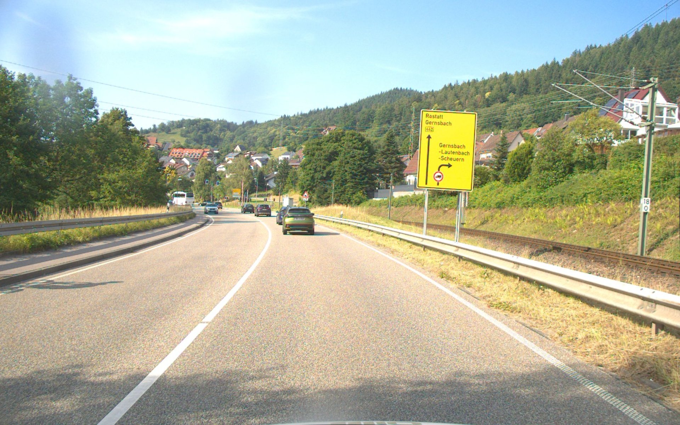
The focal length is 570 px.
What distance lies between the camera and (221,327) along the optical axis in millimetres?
7519

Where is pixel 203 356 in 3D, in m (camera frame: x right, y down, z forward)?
(-1.48, 1.47, 5.97)

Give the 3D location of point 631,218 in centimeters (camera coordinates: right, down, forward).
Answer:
(1693, 53, 3388)

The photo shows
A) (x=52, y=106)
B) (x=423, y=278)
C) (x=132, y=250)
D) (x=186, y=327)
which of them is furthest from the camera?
(x=52, y=106)

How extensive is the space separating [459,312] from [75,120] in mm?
42145

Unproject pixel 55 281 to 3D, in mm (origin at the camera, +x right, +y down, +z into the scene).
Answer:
(-5891, 1408, 11602)

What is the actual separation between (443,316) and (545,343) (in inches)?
70.2

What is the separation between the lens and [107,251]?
17597 millimetres

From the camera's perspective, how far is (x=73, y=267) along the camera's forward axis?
14.1 metres

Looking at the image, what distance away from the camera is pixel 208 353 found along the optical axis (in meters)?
6.02

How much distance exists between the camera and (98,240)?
67.7ft

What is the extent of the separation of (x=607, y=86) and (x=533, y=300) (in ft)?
69.6

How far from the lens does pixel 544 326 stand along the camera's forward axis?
7.49 meters

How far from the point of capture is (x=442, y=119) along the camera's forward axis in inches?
809

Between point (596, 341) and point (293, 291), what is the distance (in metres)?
5.58

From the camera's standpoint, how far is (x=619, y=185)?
38710 millimetres

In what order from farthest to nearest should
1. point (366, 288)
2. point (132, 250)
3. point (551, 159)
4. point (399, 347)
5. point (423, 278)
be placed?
1. point (551, 159)
2. point (132, 250)
3. point (423, 278)
4. point (366, 288)
5. point (399, 347)

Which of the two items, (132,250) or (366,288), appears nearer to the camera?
(366,288)

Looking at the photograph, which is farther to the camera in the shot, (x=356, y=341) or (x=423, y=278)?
(x=423, y=278)

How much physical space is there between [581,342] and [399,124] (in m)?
14.9

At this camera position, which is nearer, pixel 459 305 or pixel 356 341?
pixel 356 341

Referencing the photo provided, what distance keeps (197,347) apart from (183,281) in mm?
5924

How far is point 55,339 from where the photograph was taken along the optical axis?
6.69 metres
